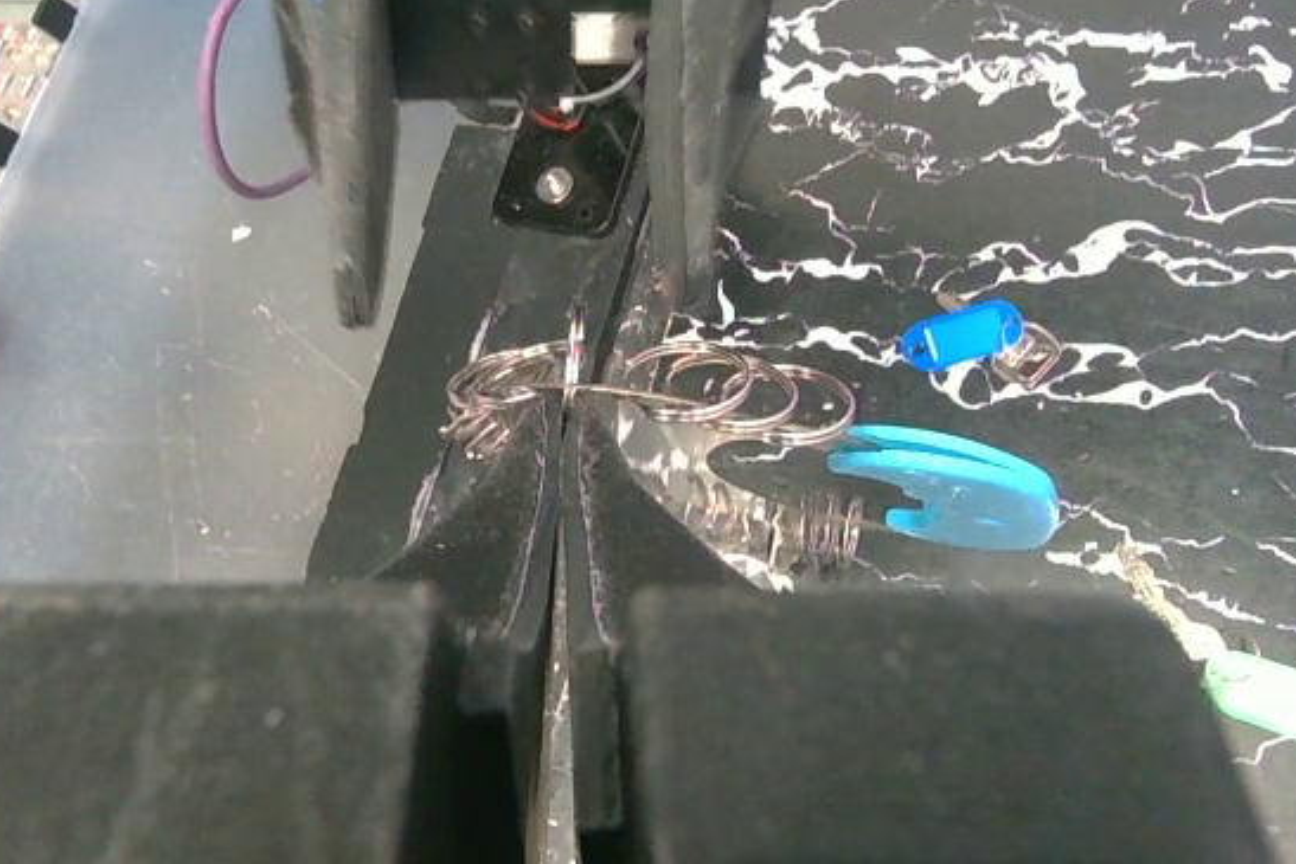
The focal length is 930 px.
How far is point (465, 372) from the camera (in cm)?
46.9
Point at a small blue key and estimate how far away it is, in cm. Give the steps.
Position in the image: (986, 330)
Endpoints: (903, 355), (1023, 318)
Size in pixels = √((1023 - 903)² + (355 - 318)²) = 126 px
Actual size ≈ 5.0 cm
Distance from the camera = focal length · actual size / size in pixels = 930 · 5.0 / 126 = 36.9 cm
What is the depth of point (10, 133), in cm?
68.6
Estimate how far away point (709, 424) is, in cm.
41.2
